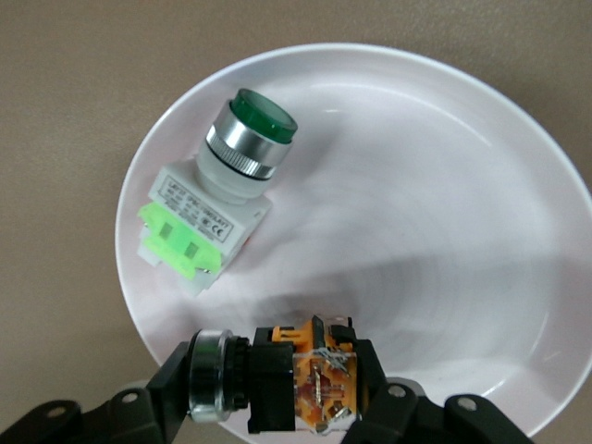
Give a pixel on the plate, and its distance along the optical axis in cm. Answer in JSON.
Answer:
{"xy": [444, 213], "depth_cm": 13.0}

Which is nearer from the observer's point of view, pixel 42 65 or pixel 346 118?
pixel 346 118

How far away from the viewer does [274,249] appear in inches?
6.07

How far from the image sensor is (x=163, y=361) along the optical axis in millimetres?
171

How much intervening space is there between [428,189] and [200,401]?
11.3 cm

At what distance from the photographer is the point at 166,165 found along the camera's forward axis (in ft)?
0.402

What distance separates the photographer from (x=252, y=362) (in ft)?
0.431

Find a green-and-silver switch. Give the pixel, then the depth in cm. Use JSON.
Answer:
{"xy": [217, 189], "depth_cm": 12.2}

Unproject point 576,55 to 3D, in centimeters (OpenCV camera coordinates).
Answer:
(8.4, -5.0, 10.7)

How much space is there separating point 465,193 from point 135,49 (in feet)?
0.450

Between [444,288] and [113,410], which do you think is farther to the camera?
[444,288]

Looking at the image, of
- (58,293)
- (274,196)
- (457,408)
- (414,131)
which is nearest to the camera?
(457,408)

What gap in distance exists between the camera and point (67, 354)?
222mm

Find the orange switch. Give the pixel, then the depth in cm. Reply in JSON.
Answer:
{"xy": [301, 376], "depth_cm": 13.0}

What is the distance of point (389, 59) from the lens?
0.104 metres

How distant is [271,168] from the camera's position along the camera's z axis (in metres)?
0.122

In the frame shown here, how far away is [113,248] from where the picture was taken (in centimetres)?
18.1

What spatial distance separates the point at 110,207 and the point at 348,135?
120mm

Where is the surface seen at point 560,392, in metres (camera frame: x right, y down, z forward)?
(0.093, 0.060, 0.126)

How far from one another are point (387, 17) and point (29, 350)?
27.8cm
